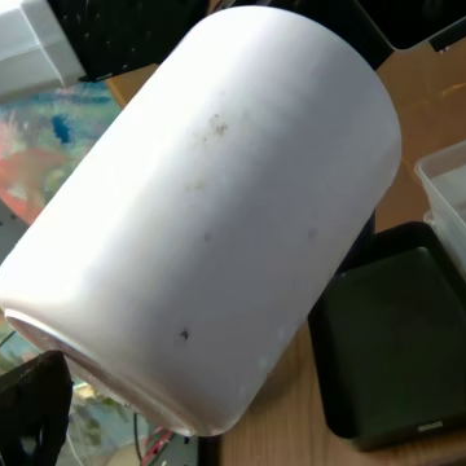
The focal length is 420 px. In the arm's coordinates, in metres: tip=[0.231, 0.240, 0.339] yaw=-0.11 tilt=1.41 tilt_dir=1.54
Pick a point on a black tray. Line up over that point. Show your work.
Black tray: pixel (403, 330)
Going straight down, the gripper lands: below the picture
Offset right in the picture ≈ 0.030 m
Offset up in the picture ≈ 0.280 m
Picture right, in the arm's axes = (cos(yaw), sin(yaw)) = (cos(-0.11), sin(-0.11)) = (0.994, -0.110)
Picture up, in the arm's axes = (-sin(yaw), cos(yaw)) = (0.110, 0.994)
Move = offset right * picture right + offset up * picture up = 0.030 * (0.994, -0.110) + 0.280 * (0.110, 0.994) = (0.061, 0.275) m
Goal = tip + move = (0.231, 0.240) + (0.061, 0.275) = (0.292, 0.515) m
Distance to move = sqrt(0.061^2 + 0.275^2) = 0.282 m
Lined up to begin with (within 0.02 m)? 0.282 >= 0.02, so no
